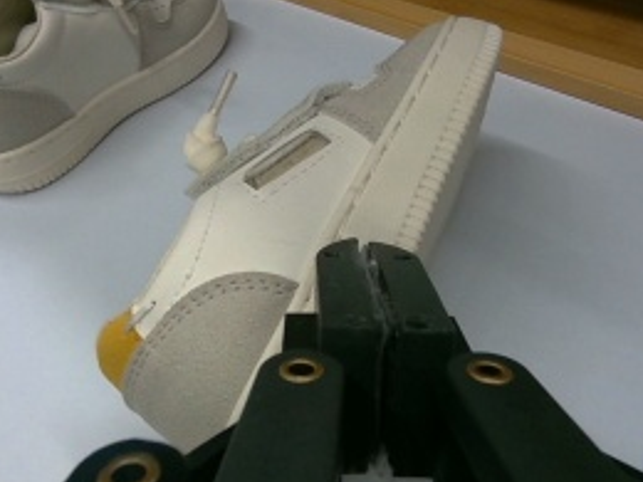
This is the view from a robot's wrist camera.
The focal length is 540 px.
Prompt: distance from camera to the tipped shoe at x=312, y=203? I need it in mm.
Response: 123 millimeters.

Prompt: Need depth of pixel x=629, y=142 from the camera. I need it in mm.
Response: 221 millimeters.

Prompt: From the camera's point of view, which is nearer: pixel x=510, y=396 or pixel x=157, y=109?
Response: Pixel x=510, y=396.

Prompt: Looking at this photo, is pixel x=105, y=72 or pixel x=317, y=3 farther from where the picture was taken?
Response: Pixel x=317, y=3.

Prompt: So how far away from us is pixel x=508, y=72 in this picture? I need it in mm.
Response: 259 millimeters.

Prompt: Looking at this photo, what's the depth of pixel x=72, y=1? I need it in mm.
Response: 232 millimeters.

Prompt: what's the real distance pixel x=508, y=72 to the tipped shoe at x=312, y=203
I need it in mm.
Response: 179 millimeters.

